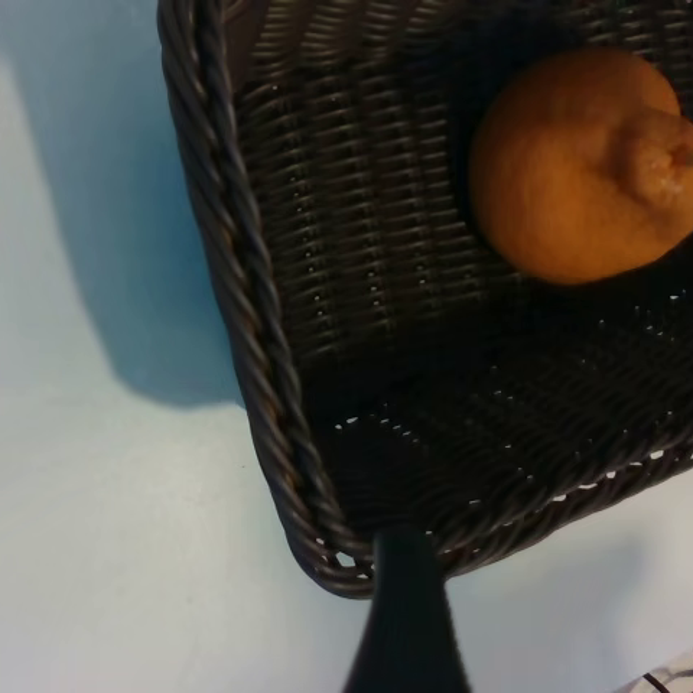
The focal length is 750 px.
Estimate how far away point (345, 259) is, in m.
0.308
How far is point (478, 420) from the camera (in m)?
0.302
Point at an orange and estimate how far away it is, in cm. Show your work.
Location: (589, 165)
Edge pixels: (520, 75), (647, 263)
Span in pixels = √((647 - 520)² + (263 - 75)²) = 227 px
Actual span ≈ 8.9 cm
Depth = focal length · actual span / span in pixels = 750 · 8.9 / 227 = 29.4 cm
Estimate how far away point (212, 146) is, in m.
0.200
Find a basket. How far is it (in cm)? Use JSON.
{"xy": [240, 289], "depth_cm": 21.0}
